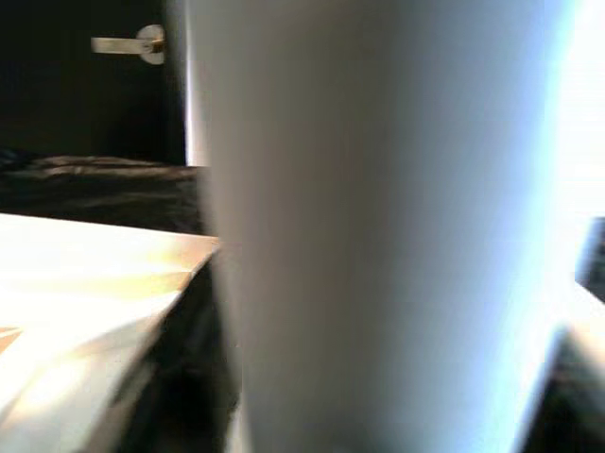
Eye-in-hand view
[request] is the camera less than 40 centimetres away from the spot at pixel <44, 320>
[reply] yes
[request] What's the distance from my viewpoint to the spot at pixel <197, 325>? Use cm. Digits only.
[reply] 6.5
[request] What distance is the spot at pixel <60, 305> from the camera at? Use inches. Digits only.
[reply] 9.8
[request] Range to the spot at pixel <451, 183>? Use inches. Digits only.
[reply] 1.9
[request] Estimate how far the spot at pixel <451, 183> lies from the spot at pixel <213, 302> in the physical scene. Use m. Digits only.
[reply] 0.044
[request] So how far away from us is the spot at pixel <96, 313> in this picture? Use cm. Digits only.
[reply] 24.5
